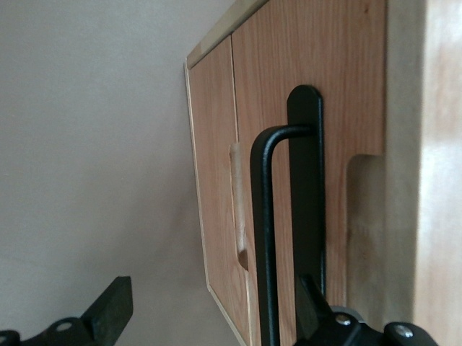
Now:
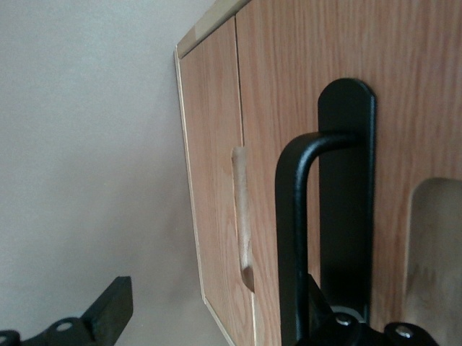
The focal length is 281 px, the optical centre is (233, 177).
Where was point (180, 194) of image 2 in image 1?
[187, 189]
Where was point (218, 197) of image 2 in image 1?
[219, 189]
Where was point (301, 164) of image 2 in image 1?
[266, 148]
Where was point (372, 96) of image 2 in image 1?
[319, 97]
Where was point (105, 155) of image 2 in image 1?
[122, 153]
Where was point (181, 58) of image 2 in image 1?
[190, 68]
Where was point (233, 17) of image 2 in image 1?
[229, 36]
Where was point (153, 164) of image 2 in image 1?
[164, 162]
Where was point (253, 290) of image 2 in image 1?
[247, 269]
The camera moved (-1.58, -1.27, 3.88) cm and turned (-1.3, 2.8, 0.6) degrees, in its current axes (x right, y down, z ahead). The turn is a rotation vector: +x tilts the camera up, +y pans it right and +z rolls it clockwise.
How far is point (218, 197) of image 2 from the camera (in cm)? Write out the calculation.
In image 1: (219, 189)
Lens distortion: small
With the camera's turn undone = (219, 189) rotated by (1.3, -2.8, -0.6) degrees = (205, 183)
Disparity in y = 183 - 197 = -14 px
Pixels from centre = 183 - 177 = 6 px
Depth = (focal length · move down - pixels from centre · move ahead) / disparity = (281 · (-1.27) - 6 · 3.88) / (-14) = (-356.87 - 23.28) / (-14) = -380.15 / (-14) = 27.2 cm
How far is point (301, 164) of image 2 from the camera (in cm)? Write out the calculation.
In image 1: (266, 148)
Lens distortion: small
With the camera's turn undone = (266, 148) rotated by (1.3, -2.8, -0.6) degrees = (252, 141)
Disparity in x = 252 - 301 = -49 px
Pixels from centre = 252 - 233 = 19 px
Depth = (focal length · move right - pixels from centre · move ahead) / disparity = (281 · (-1.58) - 19 · 3.88) / (-49) = (-443.98 - 73.72) / (-49) = -517.7 / (-49) = 10.6 cm
